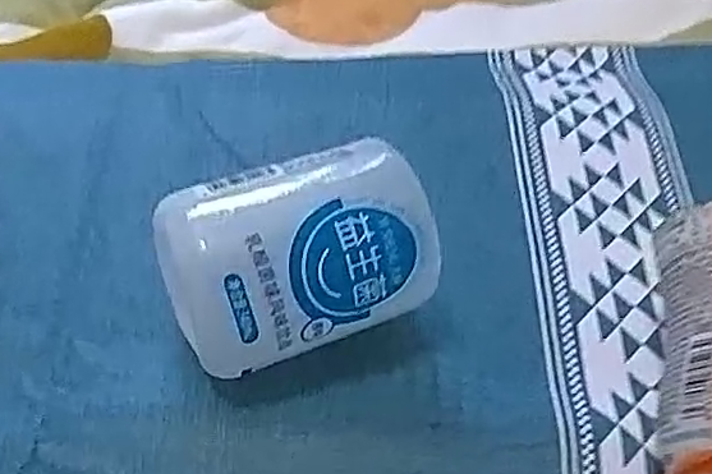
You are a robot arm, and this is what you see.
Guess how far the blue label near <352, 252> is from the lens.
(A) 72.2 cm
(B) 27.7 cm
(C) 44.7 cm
B
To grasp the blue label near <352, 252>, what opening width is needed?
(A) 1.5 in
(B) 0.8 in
A
